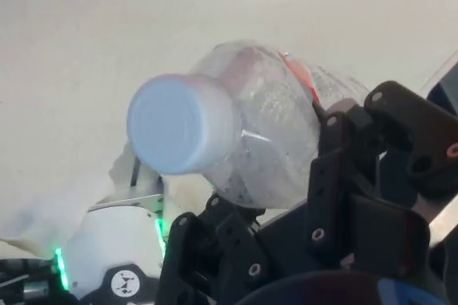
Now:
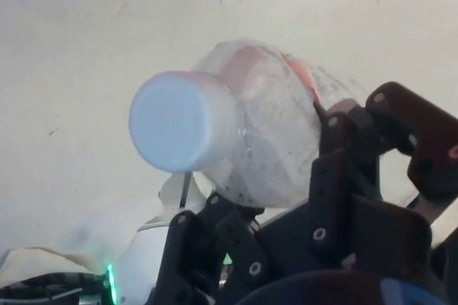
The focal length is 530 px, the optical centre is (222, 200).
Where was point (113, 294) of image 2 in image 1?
[63, 279]
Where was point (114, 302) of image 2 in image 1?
[65, 288]
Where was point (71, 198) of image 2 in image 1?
[14, 180]
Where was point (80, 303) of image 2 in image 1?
[26, 291]
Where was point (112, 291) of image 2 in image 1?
[62, 276]
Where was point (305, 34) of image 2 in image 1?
[263, 0]
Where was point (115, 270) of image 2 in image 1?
[65, 254]
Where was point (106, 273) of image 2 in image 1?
[54, 257]
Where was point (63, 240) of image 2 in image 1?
[5, 225]
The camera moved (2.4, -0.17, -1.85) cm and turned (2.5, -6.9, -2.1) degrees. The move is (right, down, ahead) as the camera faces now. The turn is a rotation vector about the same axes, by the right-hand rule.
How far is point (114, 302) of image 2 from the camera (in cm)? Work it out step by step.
Same point in image 1: (65, 288)
Lens distortion: small
Without the rotation = (65, 288) rotated by (-2.5, 6.9, 2.1) degrees = (128, 305)
Shift in x = 128 - 114 = 14 px
Pixels from centre = 128 - 222 = -94 px
Depth = (focal length · move right - pixels from centre · move ahead) / shift = (530 · 2.4 - (-94) · (-1.85)) / 14 = (1272 - 173.9) / 14 = 1098.1 / 14 = 78.4 cm
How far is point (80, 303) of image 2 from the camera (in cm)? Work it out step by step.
Same point in image 1: (26, 291)
Lens distortion: small
Without the rotation = (26, 291) rotated by (-2.5, 6.9, 2.1) degrees = (91, 305)
Shift in x = 91 - 80 = 11 px
Pixels from centre = 91 - 222 = -131 px
Depth = (focal length · move right - pixels from centre · move ahead) / shift = (530 · 2.4 - (-131) · (-1.85)) / 11 = (1272 - 242.35) / 11 = 1029.65 / 11 = 93.6 cm
